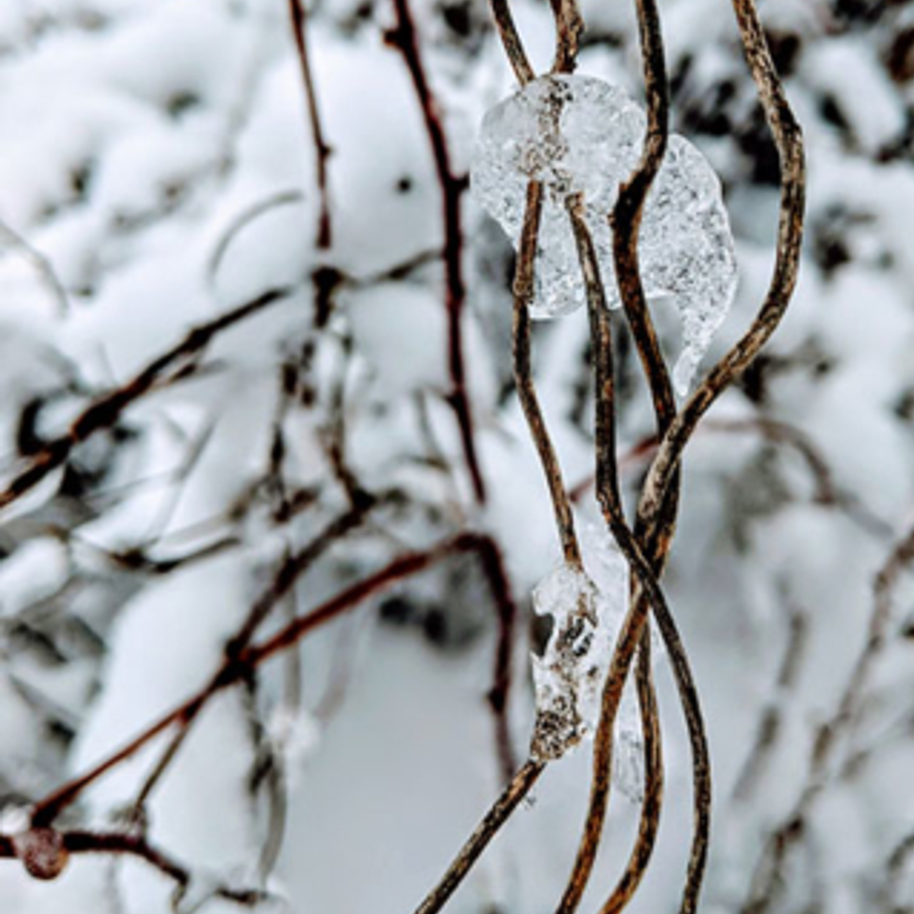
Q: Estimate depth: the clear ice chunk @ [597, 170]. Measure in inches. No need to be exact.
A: about 9 inches
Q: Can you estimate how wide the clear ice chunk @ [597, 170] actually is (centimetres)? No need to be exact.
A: about 3 centimetres
